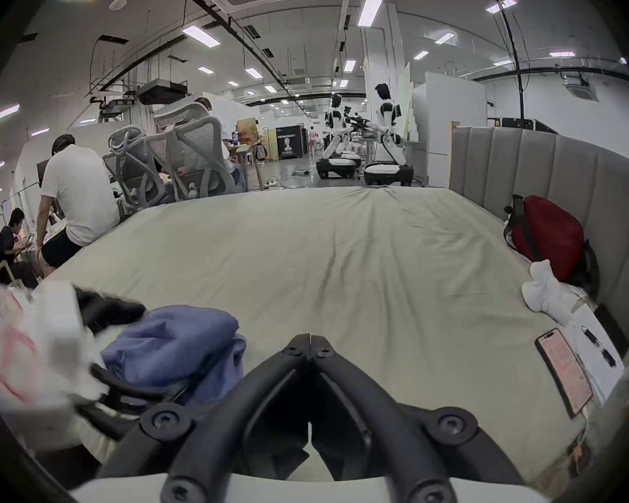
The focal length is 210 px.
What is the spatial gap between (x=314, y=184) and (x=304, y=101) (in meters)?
5.016

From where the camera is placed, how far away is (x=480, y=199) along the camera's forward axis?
671 mm

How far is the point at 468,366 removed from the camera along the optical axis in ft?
0.633

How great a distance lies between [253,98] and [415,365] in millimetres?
8539

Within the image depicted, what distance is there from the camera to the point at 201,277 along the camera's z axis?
0.400 meters

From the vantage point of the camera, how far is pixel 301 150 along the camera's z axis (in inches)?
246.20

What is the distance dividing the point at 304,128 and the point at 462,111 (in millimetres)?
5210

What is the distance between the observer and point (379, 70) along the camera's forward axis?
3828mm

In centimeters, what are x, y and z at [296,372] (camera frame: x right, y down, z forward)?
(-0.8, 5.1, 7.8)

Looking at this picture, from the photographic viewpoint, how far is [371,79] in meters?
4.043

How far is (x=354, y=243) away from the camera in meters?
0.489

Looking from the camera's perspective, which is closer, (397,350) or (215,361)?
(215,361)

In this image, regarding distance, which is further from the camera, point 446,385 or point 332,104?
point 332,104

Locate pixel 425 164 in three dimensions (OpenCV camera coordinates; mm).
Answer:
(1640, -1266, 2582)

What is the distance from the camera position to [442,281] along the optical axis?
1.119 ft

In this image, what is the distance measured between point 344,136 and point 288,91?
480.3 centimetres

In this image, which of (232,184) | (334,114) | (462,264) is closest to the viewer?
(462,264)

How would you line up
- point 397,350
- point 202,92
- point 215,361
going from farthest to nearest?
point 202,92 → point 397,350 → point 215,361

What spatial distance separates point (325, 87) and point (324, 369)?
8.424m

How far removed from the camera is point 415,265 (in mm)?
392

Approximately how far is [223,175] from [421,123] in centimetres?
291.6

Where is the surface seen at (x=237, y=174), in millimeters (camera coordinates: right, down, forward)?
(-561, -560, 1375)

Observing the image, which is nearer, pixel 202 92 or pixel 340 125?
pixel 340 125
